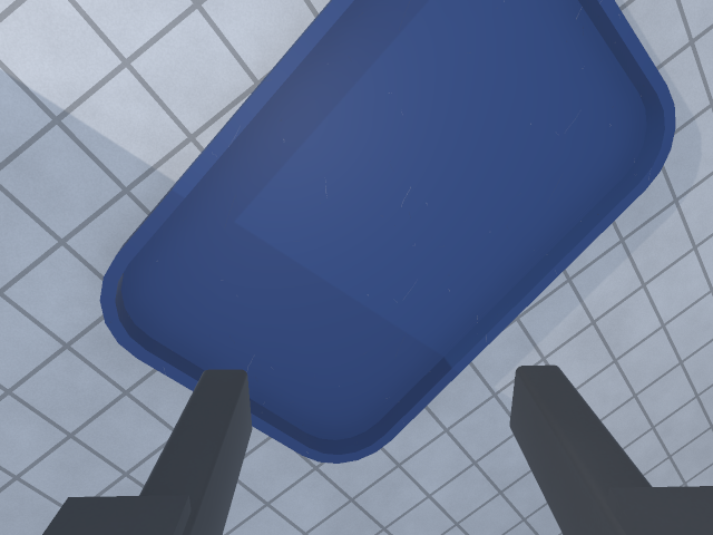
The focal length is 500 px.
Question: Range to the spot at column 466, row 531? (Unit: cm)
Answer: 32.4 cm

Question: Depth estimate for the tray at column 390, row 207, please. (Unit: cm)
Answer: 22.8 cm

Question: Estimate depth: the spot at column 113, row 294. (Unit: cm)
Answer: 20.4 cm

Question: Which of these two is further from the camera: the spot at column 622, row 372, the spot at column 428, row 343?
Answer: the spot at column 622, row 372

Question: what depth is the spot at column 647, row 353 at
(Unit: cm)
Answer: 30.1 cm

